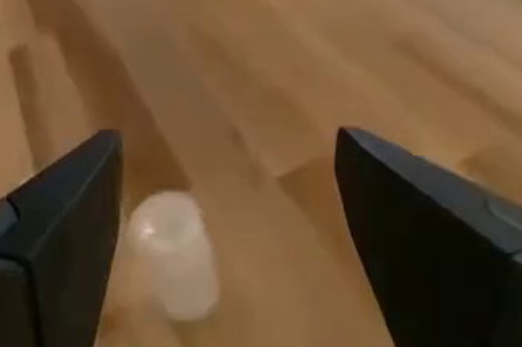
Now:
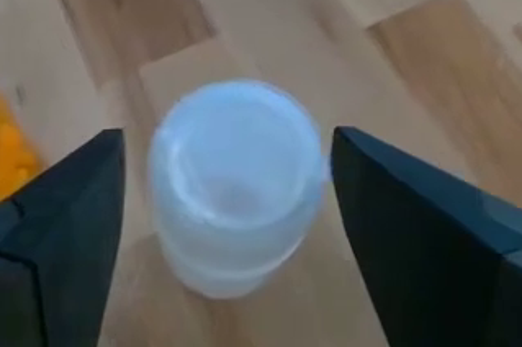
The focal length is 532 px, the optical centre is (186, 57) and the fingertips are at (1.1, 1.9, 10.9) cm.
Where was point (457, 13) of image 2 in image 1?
[330, 167]
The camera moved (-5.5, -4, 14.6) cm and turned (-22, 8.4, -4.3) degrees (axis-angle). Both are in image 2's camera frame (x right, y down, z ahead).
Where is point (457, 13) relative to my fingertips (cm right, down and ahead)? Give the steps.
Same point in image 1: (330, 167)
Lens distortion: small
Corrected for the turn = (330, 167) rotated by (22, -8.4, 4.3) degrees = (247, -33)
Shift in x = 247 - 457 = -210 px
Pixels from centre = 247 - 186 = 61 px
Depth = (focal length * move right - pixels from centre * move ahead) / shift = (532 * (-5.5) - 61 * 14.6) / (-210) = (-2926 - 890.6) / (-210) = -3816.6 / (-210) = 18.2 cm
Right of the camera = (x - centre x) * depth / focal length = (457 - 186) * 18.2 / 532 = 9.3 cm
Down from the camera = (y - centre y) * depth / focal length = (13 - 57) * 18.2 / 532 = -1.5 cm
From the fingertips = (right, down, depth) - fingertips = (9.3, -1.5, 18.2) - (1.1, 1.9, 10.9) = (8.2, -3.4, 7.3) cm
Between the fingers? no
